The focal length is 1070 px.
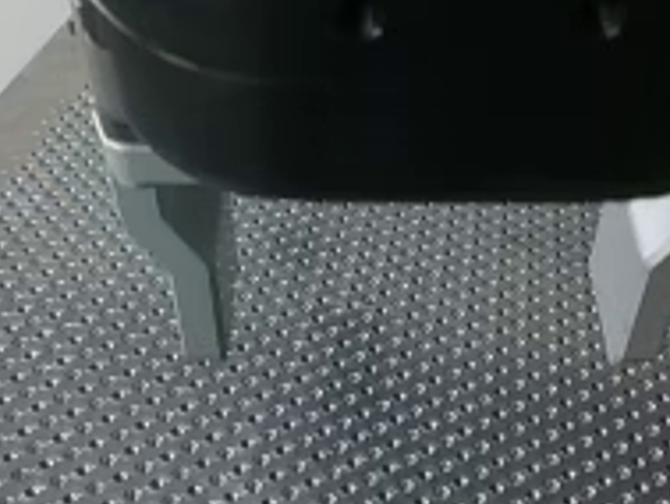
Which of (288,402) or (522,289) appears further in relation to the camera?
(522,289)

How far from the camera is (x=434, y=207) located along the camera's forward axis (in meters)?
0.815

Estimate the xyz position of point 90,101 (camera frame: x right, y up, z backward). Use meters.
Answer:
(-0.203, 0.125, -0.899)

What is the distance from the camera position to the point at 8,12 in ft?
5.251

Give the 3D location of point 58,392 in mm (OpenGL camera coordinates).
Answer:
(-158, -80, -614)

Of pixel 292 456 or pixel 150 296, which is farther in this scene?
pixel 150 296

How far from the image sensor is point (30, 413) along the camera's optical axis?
23.54 inches

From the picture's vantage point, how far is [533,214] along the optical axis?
81.9cm

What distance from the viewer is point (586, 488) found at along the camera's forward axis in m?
0.593

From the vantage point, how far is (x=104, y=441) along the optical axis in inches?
23.08

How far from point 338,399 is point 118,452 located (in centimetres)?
13.1

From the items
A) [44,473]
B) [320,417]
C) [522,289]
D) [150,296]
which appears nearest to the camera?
[44,473]

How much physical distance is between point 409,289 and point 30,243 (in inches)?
10.17

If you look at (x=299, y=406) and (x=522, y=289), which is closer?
(x=299, y=406)

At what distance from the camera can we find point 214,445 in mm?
591

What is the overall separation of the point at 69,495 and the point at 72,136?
0.374 metres

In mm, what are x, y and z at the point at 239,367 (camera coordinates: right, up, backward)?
(-58, -69, -646)

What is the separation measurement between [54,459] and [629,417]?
0.334 m

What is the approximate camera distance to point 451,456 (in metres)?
0.602

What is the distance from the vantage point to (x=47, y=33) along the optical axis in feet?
5.268

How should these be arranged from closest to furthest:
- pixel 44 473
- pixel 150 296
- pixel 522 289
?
pixel 44 473 → pixel 150 296 → pixel 522 289

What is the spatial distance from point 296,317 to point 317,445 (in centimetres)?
11.4

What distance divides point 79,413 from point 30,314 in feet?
0.318
